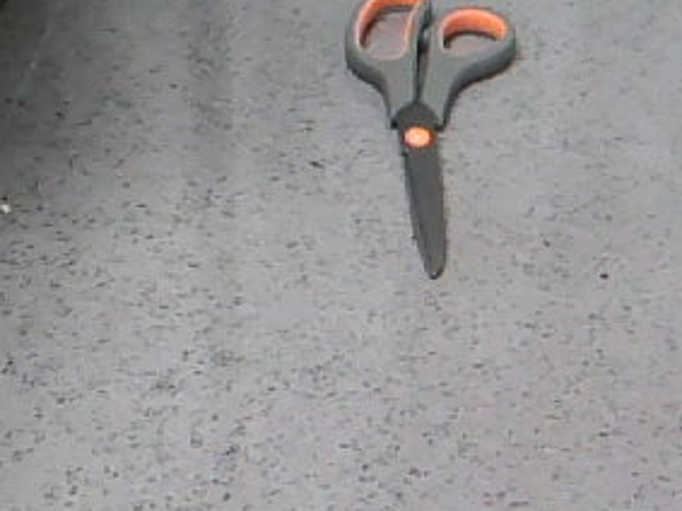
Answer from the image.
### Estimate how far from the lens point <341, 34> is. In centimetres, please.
56.5 cm

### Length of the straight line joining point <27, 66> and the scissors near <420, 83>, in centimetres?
16.6 cm

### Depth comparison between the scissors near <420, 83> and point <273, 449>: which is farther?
the scissors near <420, 83>

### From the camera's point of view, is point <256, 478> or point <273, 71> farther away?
point <273, 71>

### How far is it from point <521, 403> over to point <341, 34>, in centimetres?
24.0 cm

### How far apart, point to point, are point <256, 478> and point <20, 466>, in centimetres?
6.9 cm

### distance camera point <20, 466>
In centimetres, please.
36.1 cm

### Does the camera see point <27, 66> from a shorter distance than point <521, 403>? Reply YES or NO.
NO

